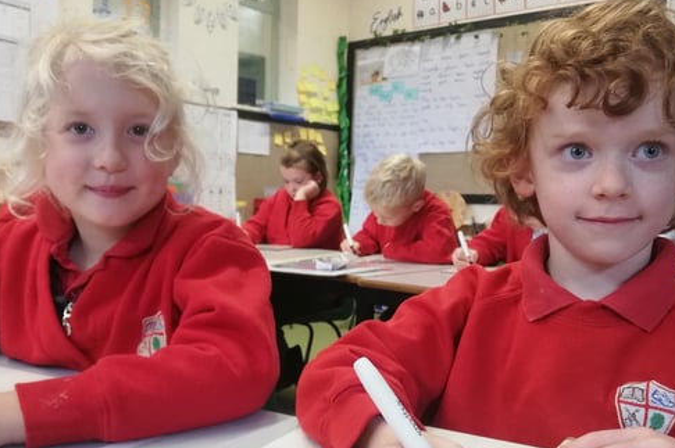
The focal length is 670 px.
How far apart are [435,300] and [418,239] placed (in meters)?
2.27

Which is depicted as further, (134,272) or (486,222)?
(486,222)

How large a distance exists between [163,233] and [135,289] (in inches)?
3.6

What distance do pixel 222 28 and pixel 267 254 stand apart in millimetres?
1904

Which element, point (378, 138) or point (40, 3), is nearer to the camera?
point (40, 3)

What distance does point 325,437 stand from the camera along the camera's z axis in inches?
24.0

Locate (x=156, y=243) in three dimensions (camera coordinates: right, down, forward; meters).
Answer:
(-0.26, 0.03, 0.94)

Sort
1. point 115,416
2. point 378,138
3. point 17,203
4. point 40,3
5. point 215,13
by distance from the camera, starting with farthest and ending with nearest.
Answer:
point 378,138 → point 215,13 → point 40,3 → point 17,203 → point 115,416

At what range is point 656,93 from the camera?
750 mm

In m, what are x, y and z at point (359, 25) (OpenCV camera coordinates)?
(0.16, -1.51, 5.15)

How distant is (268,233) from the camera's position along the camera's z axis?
12.3 feet

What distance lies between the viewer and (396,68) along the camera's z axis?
488cm

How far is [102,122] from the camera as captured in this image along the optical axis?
2.95 ft

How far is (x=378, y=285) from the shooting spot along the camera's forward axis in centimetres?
203

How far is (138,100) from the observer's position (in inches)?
35.3

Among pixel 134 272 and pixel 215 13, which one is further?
pixel 215 13

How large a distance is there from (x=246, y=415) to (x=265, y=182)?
12.7 feet

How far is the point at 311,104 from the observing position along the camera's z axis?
195 inches

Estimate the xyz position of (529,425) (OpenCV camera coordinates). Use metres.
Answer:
(0.22, 0.23, 0.77)

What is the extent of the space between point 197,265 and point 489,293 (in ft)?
1.24

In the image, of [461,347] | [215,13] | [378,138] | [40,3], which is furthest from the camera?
[378,138]

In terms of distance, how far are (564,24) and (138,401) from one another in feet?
2.16

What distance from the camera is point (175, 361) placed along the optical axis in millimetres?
710
